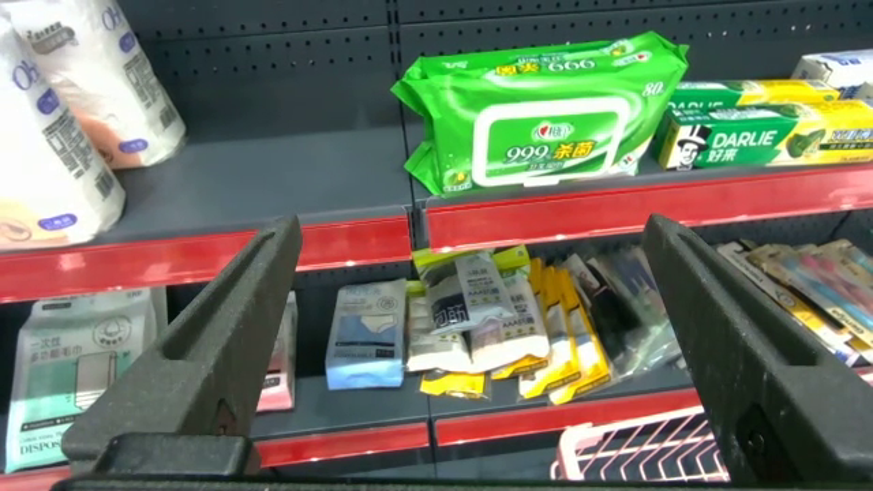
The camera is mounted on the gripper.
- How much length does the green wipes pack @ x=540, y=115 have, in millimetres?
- 188 mm
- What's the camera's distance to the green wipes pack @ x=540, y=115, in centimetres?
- 32.3 cm
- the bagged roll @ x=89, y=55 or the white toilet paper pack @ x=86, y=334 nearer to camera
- the bagged roll
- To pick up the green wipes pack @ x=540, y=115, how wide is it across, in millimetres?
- 109 mm
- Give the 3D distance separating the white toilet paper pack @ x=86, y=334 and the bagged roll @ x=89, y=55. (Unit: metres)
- 0.495 m
